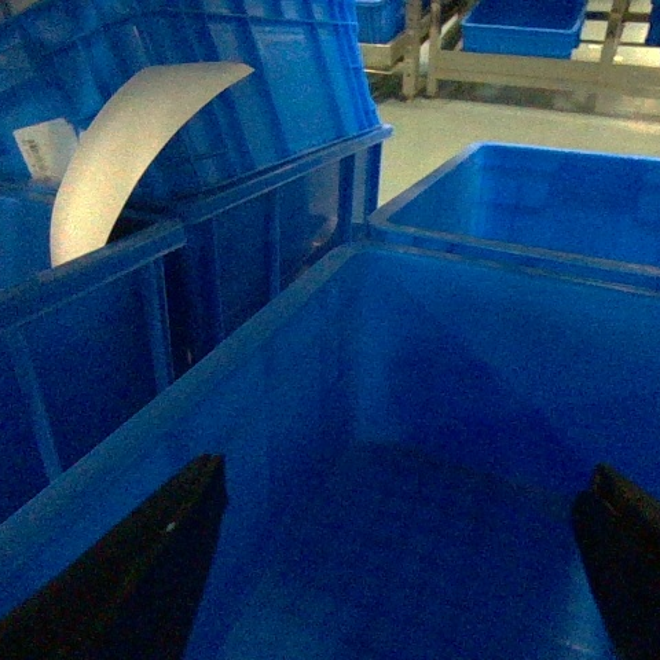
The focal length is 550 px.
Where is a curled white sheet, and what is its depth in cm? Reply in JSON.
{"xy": [117, 153], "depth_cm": 34.9}
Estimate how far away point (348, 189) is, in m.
0.69
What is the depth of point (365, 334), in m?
0.38
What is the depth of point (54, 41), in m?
0.41
